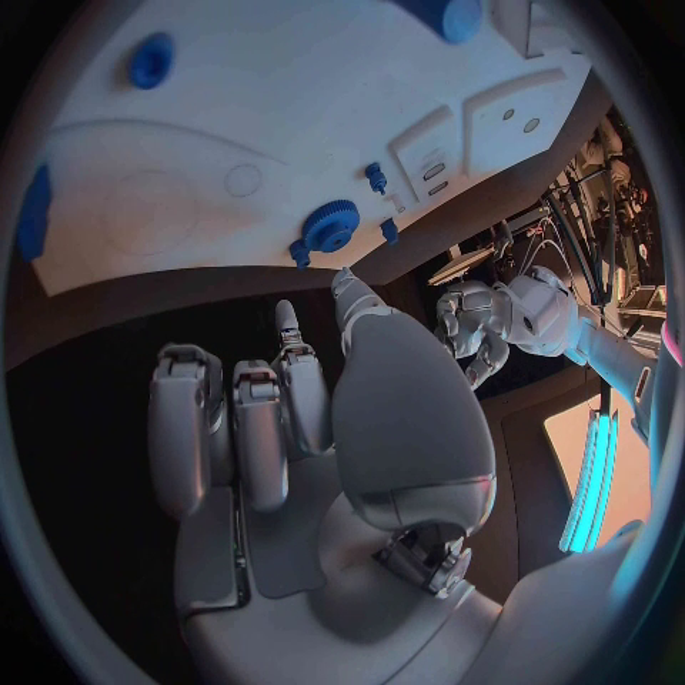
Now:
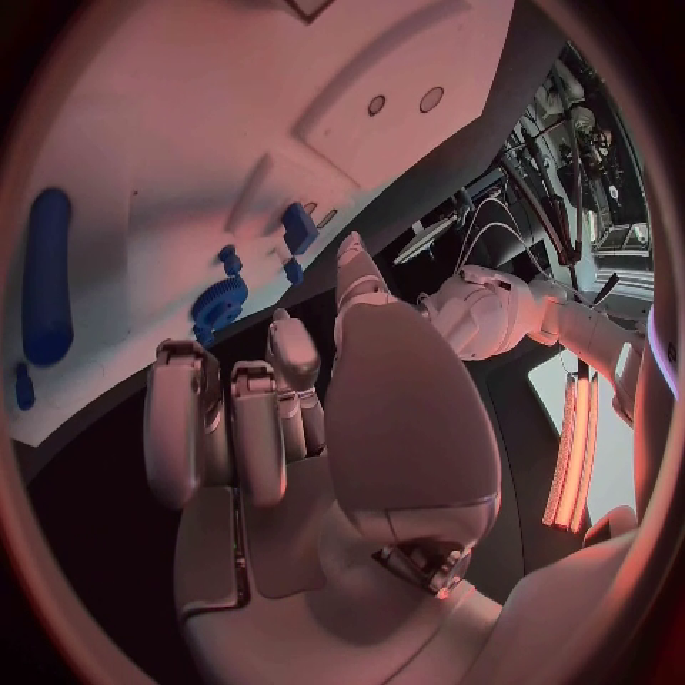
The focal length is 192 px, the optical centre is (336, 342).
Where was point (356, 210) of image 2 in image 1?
[449, 196]
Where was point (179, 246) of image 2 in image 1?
[363, 126]
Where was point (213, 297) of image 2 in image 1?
[339, 209]
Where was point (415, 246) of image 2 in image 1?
[450, 271]
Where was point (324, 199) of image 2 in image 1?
[448, 168]
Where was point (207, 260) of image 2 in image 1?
[360, 164]
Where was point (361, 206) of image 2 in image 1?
[454, 194]
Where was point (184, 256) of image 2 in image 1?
[356, 142]
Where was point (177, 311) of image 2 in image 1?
[299, 207]
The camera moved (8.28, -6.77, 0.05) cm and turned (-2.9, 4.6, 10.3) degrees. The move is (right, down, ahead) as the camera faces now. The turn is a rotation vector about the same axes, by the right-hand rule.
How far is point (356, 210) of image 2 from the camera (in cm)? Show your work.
Same point in image 1: (449, 196)
Lens distortion: too large to triangulate
Depth ≈ 20.9 cm
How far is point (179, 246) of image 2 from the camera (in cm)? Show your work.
Same point in image 1: (363, 126)
Lens distortion: too large to triangulate
Depth ≈ 8.5 cm
